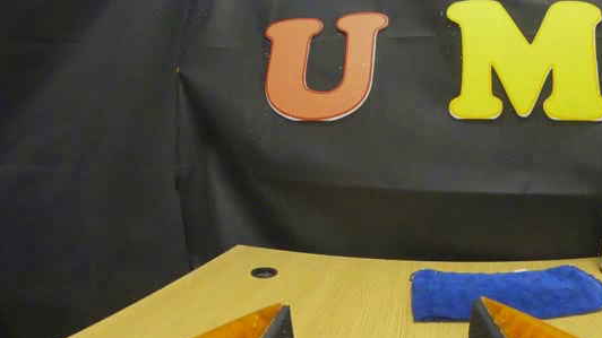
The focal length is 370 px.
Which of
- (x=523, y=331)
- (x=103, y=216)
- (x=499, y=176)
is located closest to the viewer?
(x=523, y=331)

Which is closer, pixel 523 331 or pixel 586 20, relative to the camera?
pixel 523 331

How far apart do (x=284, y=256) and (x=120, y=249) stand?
1.271ft

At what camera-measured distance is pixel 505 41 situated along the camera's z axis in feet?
1.791

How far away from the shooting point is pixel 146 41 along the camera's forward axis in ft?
2.519

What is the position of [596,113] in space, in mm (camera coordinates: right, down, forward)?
(527, -114, 477)

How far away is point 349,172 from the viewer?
0.684 metres

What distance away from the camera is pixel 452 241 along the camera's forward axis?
0.629m

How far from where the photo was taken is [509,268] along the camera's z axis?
0.554 metres

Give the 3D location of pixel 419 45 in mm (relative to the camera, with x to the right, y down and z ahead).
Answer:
(219, -272, 625)

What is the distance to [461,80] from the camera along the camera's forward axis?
59.1cm

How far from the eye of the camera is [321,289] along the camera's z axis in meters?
0.558

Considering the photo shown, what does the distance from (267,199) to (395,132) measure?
0.318m

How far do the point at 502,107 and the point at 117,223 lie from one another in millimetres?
848

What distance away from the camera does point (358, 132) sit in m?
0.679

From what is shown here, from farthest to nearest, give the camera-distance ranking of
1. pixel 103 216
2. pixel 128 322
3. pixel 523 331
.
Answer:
pixel 103 216 → pixel 128 322 → pixel 523 331

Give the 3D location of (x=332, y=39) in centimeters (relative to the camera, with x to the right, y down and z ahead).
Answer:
(5.6, -31.1, 71.1)

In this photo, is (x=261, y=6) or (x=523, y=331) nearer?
(x=523, y=331)

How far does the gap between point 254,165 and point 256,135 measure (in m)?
0.075

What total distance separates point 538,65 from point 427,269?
18.54 inches

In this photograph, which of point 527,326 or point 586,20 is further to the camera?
point 586,20

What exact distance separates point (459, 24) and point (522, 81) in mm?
175

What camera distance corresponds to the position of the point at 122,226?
74.7 centimetres
